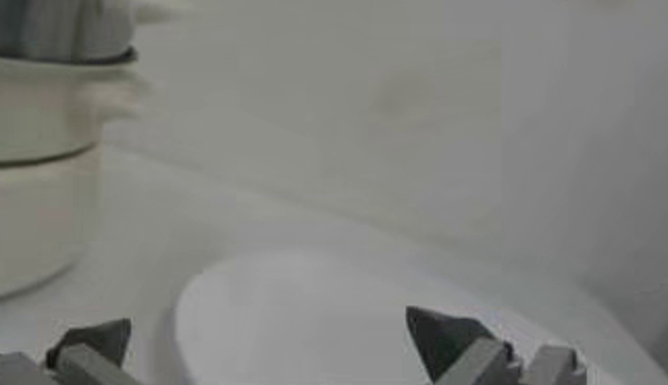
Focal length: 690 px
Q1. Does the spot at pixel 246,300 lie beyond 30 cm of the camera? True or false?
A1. True.

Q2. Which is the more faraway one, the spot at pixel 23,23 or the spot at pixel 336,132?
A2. spot at pixel 336,132

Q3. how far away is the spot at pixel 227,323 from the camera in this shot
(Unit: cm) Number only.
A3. 42.6

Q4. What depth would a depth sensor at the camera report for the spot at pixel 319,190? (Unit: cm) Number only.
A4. 77.3

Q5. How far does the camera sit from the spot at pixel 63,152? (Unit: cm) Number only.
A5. 37.9

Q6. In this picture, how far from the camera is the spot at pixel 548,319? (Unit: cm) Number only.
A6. 67.3

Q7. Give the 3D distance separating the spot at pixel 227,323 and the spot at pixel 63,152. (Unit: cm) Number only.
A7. 14.5

